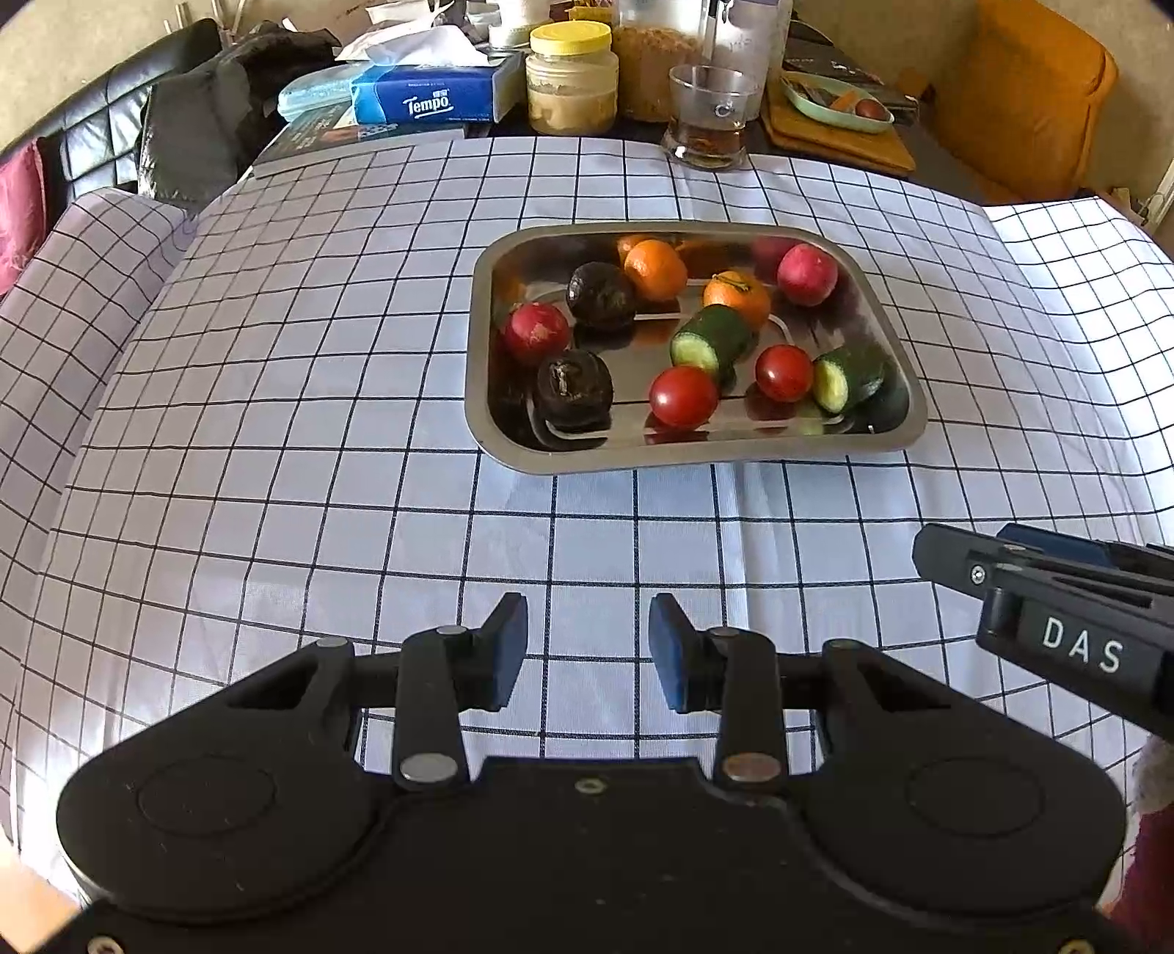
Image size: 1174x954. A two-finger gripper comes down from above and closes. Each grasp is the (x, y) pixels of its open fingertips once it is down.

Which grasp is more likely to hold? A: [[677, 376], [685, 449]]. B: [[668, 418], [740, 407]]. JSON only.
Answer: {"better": "A", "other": "finger_hits_object"}

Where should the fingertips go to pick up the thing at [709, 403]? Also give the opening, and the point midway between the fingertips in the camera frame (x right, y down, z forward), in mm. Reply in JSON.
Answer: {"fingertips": [[630, 441], [721, 379]], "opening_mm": 70, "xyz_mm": [47, -39, 296]}

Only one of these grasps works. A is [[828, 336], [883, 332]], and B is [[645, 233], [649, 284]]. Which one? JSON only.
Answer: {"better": "A", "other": "blocked"}

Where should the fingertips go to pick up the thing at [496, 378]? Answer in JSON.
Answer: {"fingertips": [[710, 516], [711, 438]]}

